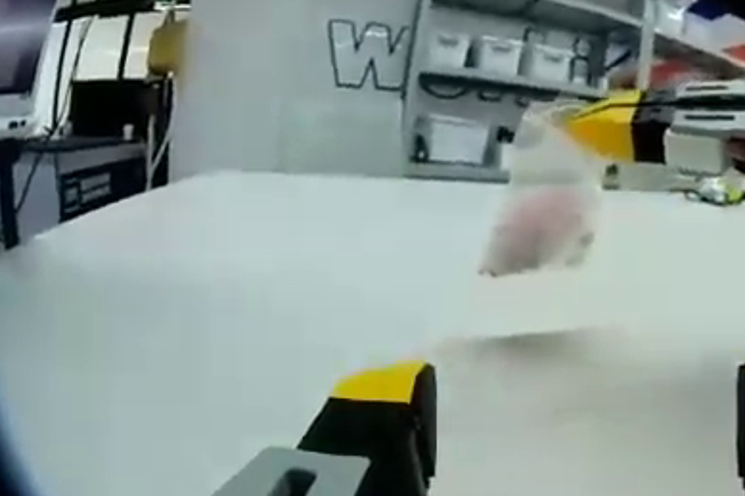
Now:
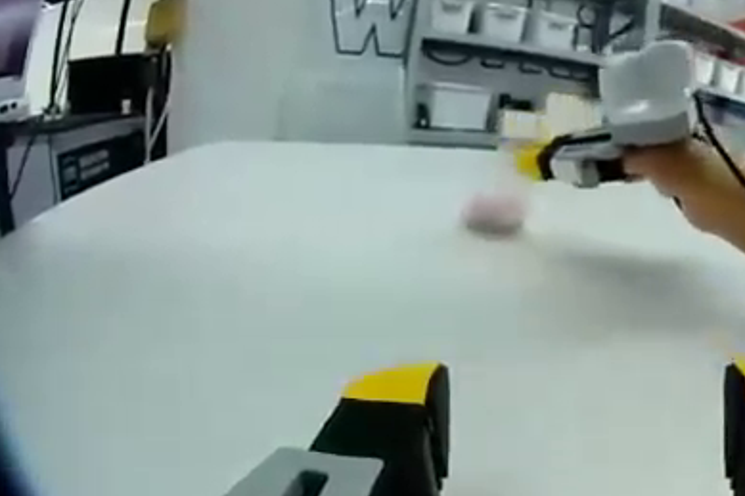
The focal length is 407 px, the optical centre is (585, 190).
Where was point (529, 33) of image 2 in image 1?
[525, 66]
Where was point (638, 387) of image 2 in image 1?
[640, 402]
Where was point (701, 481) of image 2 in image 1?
[707, 490]
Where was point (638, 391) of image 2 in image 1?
[641, 405]
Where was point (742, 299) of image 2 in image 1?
[742, 317]
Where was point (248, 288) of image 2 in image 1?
[249, 307]
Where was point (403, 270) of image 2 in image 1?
[404, 294]
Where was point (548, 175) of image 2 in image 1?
moved
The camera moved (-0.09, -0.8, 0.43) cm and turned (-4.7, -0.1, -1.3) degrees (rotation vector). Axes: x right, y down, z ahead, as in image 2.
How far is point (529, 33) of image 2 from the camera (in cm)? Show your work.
Match in image 1: (525, 66)
Lens distortion: too large to triangulate
Estimated depth ≈ 248.5 cm
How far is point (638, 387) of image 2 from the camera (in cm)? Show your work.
Match in image 1: (640, 402)
Lens distortion: too large to triangulate
Estimated depth ≈ 18.9 cm
